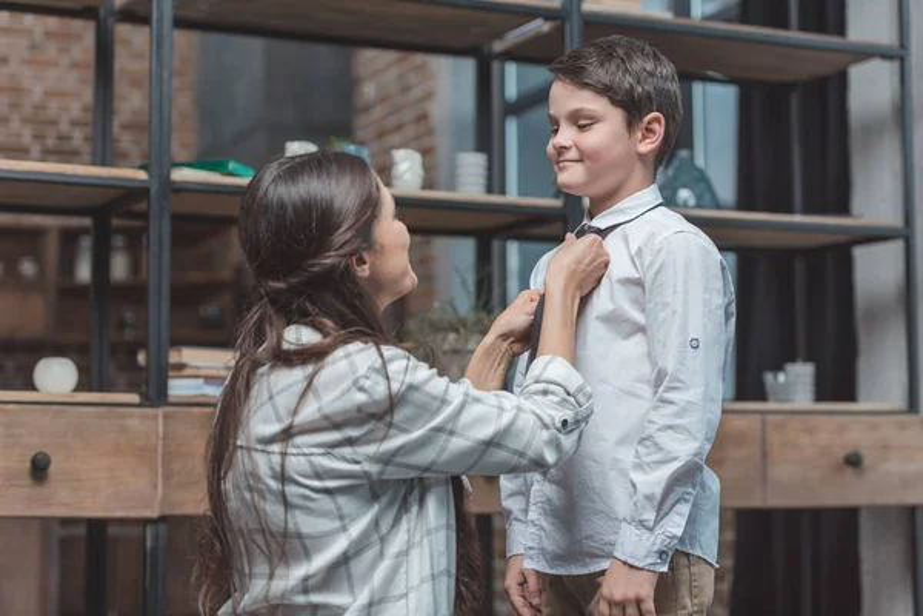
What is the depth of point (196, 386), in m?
2.947
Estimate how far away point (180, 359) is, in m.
2.973
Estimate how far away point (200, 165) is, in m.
2.953
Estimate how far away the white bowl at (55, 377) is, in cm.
284.4
